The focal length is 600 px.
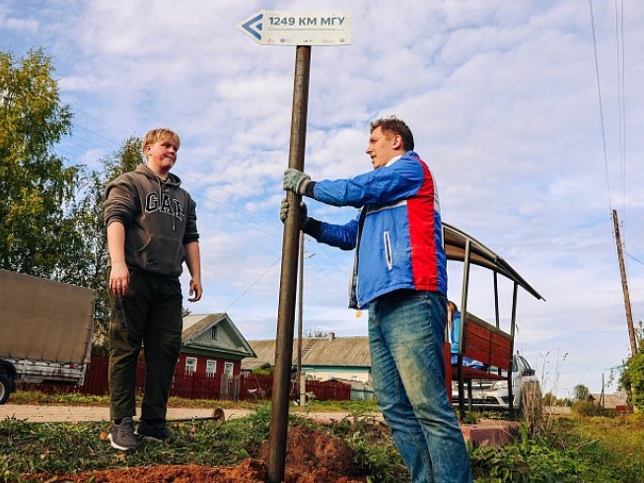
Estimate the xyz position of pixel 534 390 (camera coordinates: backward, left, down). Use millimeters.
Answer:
(-6499, -2290, 1613)

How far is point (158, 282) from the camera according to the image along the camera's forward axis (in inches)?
154

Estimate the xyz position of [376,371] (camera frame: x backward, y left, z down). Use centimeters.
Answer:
(-313, -28, 67)

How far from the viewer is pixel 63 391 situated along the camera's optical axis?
18348 mm

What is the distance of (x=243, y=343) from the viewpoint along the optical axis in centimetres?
3750

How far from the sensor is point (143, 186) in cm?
399

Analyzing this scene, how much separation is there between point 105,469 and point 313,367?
51.3 m

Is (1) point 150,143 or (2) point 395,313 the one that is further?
(1) point 150,143

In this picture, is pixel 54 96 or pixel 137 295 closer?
pixel 137 295

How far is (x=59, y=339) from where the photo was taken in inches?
494

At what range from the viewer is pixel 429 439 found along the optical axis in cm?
279

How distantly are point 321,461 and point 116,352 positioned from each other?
1.42 meters

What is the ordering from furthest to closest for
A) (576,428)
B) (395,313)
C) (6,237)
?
1. (6,237)
2. (576,428)
3. (395,313)

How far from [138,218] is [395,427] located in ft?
6.83

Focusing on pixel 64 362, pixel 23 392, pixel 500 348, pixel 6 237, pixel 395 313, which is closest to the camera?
pixel 395 313

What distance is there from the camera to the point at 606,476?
4.53 meters

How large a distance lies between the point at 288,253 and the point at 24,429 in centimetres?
223

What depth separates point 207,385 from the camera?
25828 millimetres

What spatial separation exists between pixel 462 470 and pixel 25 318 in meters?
11.2

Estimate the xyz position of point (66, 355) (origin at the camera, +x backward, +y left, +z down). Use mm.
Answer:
(-12669, 5319, 2373)

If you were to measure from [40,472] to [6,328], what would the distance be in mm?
9631

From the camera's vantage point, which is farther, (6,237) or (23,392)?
(6,237)

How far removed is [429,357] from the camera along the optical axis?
9.12 feet
